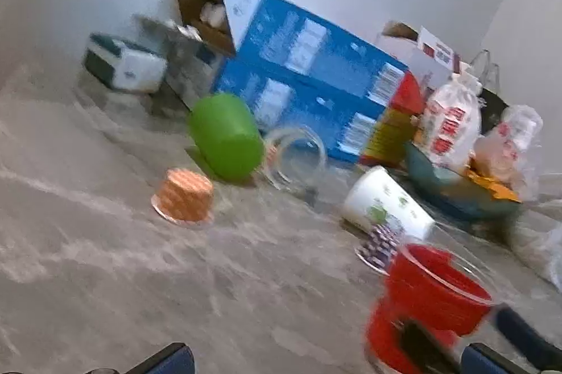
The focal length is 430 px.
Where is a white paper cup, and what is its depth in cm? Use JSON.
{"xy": [375, 199], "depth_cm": 42.3}
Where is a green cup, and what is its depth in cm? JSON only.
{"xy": [220, 125], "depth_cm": 40.5}
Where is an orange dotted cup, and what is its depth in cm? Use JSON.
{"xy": [182, 199], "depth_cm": 30.0}
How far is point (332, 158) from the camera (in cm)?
70.6
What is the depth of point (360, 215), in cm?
43.2
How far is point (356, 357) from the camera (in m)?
0.262
